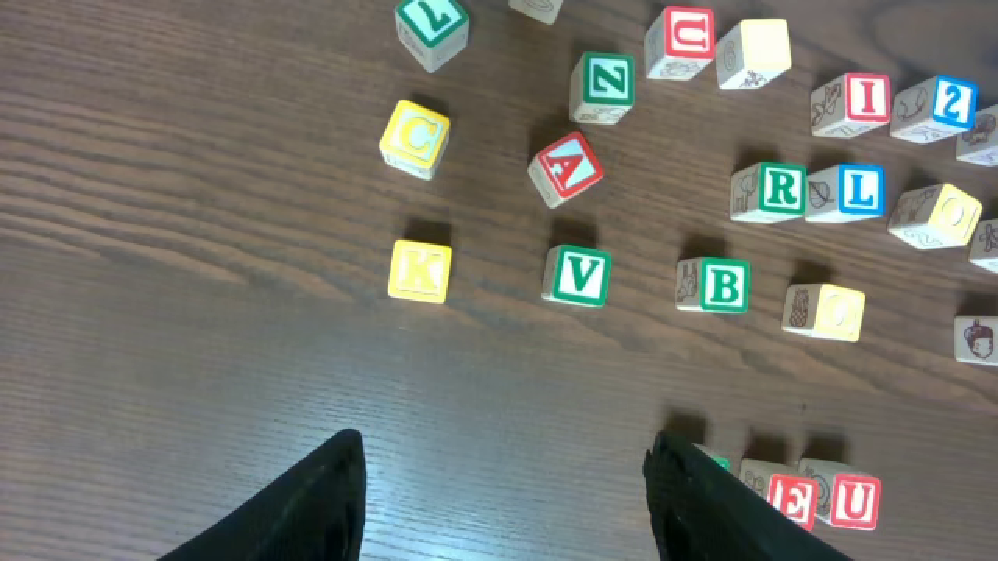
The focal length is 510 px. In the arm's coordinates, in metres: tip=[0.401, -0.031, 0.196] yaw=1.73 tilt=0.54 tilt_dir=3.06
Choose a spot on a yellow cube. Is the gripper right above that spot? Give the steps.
Yellow cube: at (421, 259)
Going straight down, the gripper lands at: (450, 362)
Gap right in the image: about -0.016 m
Gap up in the image: about 0.055 m
Image right, in the arm's axes = (cos(yaw), sin(yaw)) = (cos(1.73), sin(1.73)) = (-0.159, 0.987)
Image up, in the arm's axes = (-sin(yaw), cos(yaw)) = (-0.987, -0.159)
Move = gap right * image right + gap up * image up = -0.016 * (-0.159, 0.987) + 0.055 * (-0.987, -0.159) = (-0.052, -0.025) m
Target = tip + move = (0.401, -0.031) + (-0.052, -0.025) = (0.349, -0.056) m
Distance to move = sqrt((-0.052)^2 + (-0.025)^2) = 0.058 m
Lined up (within 0.02 m)? 0.058 >= 0.02, so no
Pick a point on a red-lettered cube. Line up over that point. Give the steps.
Red-lettered cube: at (566, 172)
Going straight down, the gripper lands at: (450, 362)
Gap right in the image: about 0.060 m
Gap up in the image: about 0.105 m
Image right, in the arm's axes = (cos(yaw), sin(yaw)) = (cos(1.73), sin(1.73)) = (-0.159, 0.987)
Image up, in the arm's axes = (-sin(yaw), cos(yaw)) = (-0.987, -0.159)
Move = gap right * image right + gap up * image up = 0.060 * (-0.159, 0.987) + 0.105 * (-0.987, -0.159) = (-0.113, 0.043) m
Target = tip + move = (0.401, -0.031) + (-0.113, 0.043) = (0.288, 0.012) m
Distance to move = sqrt((-0.113)^2 + 0.043^2) = 0.121 m
Lined up to begin with (within 0.02 m)? 0.121 >= 0.02, so no
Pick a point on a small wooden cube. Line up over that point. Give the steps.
Small wooden cube: at (937, 212)
Going straight down, the gripper lands at: (450, 362)
Gap right in the image: about 0.292 m
Gap up in the image: about 0.092 m
Image right, in the arm's axes = (cos(yaw), sin(yaw)) = (cos(1.73), sin(1.73)) = (-0.159, 0.987)
Image up, in the arm's axes = (-sin(yaw), cos(yaw)) = (-0.987, -0.159)
Move = gap right * image right + gap up * image up = 0.292 * (-0.159, 0.987) + 0.092 * (-0.987, -0.159) = (-0.137, 0.274) m
Target = tip + move = (0.401, -0.031) + (-0.137, 0.274) = (0.264, 0.243) m
Distance to move = sqrt((-0.137)^2 + 0.274^2) = 0.306 m
Lined up to begin with (within 0.02 m)? 0.306 >= 0.02, so no
